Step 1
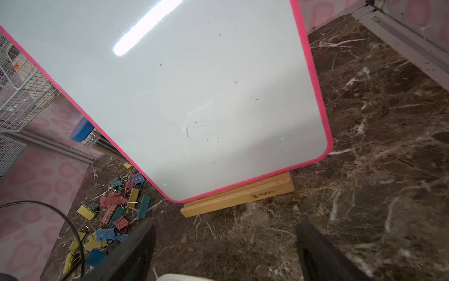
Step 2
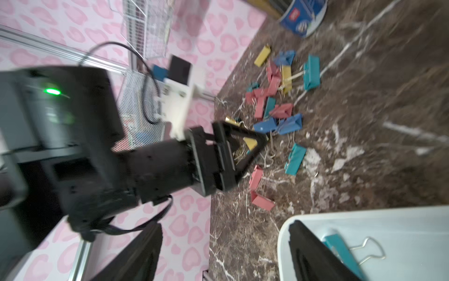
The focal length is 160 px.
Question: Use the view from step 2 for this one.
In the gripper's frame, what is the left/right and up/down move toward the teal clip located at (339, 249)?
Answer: 14.2 cm to the right, 10.8 cm down

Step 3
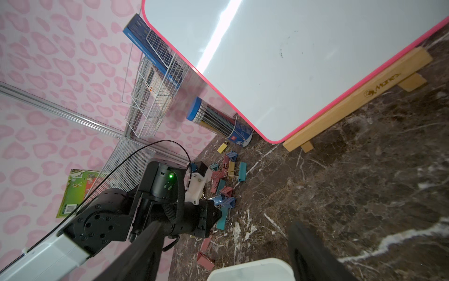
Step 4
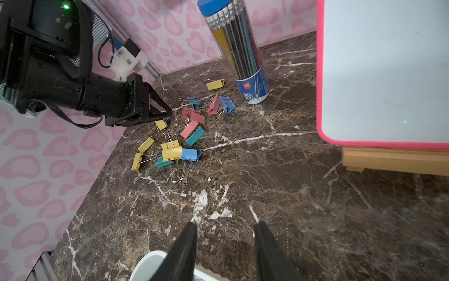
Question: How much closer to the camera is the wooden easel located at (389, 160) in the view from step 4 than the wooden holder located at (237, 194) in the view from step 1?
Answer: 6.9 cm

